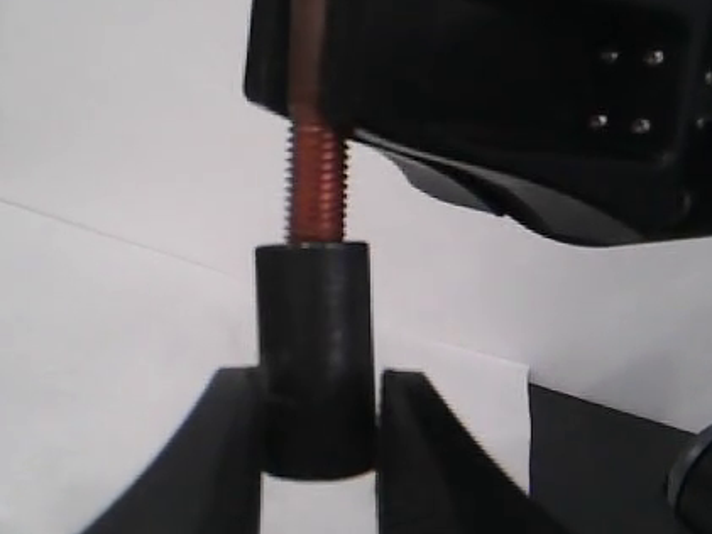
Input: Is the sleeve at pixel (315, 352) less than 300 mm away from where the picture was taken?
Output: yes
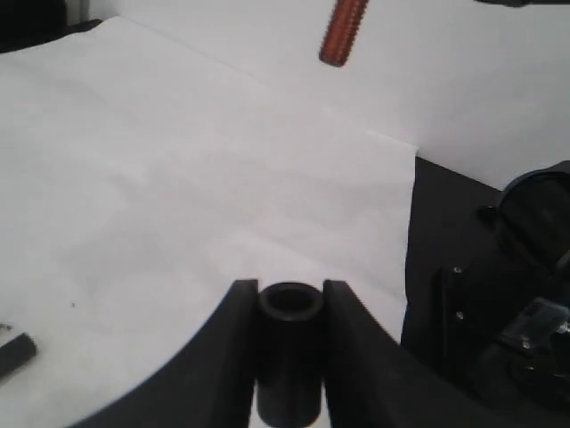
Input: Is the spot at (23, 324) less than 200 mm away from where the picture was taken?
Output: no
